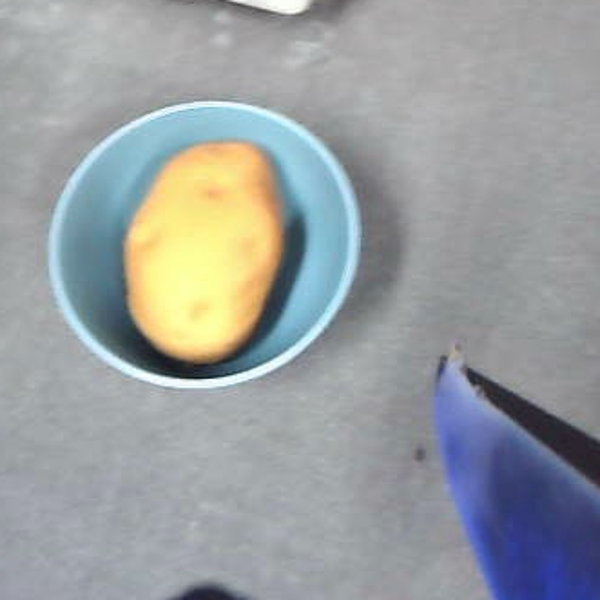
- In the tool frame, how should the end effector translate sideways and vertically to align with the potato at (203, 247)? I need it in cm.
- Move the gripper 0.4 centimetres to the right and 5.2 centimetres down.
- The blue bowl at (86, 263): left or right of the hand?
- left
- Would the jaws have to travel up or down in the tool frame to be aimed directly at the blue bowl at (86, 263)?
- It's down in the gripper's frame.
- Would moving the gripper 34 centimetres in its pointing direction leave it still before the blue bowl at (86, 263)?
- no
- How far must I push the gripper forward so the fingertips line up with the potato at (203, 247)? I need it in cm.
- Around 17.6 centimetres to go.
